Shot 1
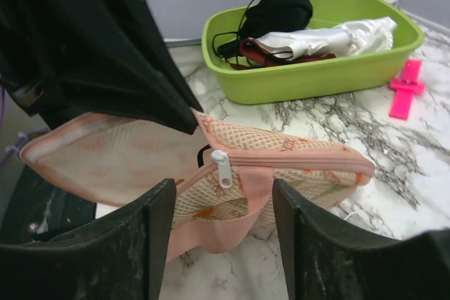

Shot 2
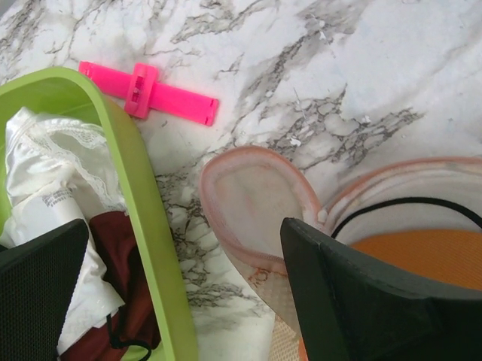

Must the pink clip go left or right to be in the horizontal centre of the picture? Right.
